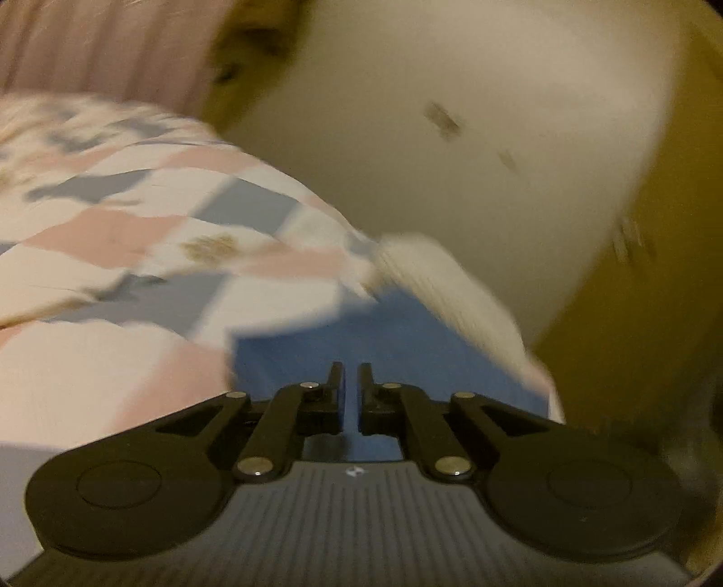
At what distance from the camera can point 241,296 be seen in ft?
1.113

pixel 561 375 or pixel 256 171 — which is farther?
pixel 561 375

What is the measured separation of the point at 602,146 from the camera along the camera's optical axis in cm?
107.9

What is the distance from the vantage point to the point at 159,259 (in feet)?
1.072

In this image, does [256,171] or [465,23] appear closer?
[256,171]

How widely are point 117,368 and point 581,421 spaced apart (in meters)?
1.477

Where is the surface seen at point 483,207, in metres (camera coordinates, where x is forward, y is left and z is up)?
(1.387, -0.567, 0.354)

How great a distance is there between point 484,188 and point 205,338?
139.5 centimetres

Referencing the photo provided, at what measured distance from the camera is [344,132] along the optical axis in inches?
63.37

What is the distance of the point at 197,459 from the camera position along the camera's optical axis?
6.0 centimetres

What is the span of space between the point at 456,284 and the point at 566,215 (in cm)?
108.8

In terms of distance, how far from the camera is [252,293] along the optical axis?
35.1 cm

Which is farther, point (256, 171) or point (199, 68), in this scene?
point (199, 68)

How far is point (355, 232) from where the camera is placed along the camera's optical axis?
2.268ft

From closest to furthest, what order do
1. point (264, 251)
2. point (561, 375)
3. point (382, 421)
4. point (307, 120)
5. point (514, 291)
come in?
point (382, 421) < point (264, 251) < point (561, 375) < point (514, 291) < point (307, 120)

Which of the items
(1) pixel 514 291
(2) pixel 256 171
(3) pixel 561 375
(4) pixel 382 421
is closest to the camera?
(4) pixel 382 421

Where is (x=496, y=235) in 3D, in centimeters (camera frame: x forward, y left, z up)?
(138.5, -62.2, 23.0)

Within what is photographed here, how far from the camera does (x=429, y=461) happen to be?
6.3cm

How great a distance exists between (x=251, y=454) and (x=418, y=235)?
154.1cm

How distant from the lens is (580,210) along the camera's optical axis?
1188 millimetres

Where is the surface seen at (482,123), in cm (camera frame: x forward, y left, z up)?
(130.7, -56.9, 73.4)

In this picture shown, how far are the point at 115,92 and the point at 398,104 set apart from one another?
143.2 centimetres

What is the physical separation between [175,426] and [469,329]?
0.446 m
